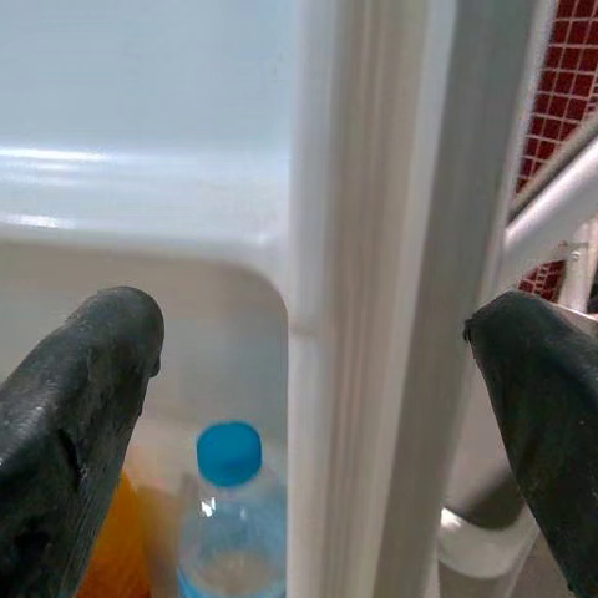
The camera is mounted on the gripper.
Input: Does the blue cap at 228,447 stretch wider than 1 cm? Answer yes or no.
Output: Yes.
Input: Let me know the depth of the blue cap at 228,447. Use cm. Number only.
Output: 21.2
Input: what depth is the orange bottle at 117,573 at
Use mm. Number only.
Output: 284
